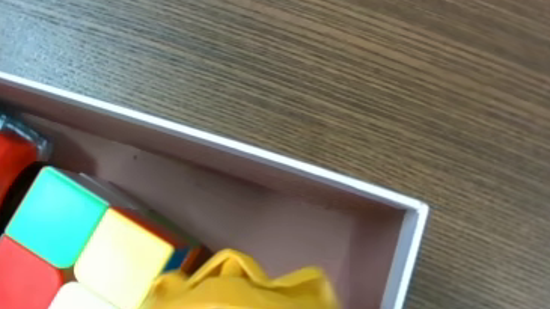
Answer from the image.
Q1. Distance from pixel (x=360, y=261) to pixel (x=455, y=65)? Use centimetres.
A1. Just about 9.0 cm.

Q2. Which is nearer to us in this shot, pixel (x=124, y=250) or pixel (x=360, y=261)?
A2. Pixel (x=124, y=250).

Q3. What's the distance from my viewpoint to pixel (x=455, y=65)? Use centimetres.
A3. Roughly 20.6 cm from the viewpoint.

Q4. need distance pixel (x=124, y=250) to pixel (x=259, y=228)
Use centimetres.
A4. My estimate is 6.6 cm.

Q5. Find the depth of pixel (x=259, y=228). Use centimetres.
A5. I'd estimate 19.4 cm.

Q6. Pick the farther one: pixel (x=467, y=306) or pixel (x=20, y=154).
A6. Looks like pixel (x=467, y=306).

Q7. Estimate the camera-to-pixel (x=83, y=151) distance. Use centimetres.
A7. Somewhere near 19.9 cm.

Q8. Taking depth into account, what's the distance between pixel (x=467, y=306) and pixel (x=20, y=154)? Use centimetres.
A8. It comes to 17.6 cm.

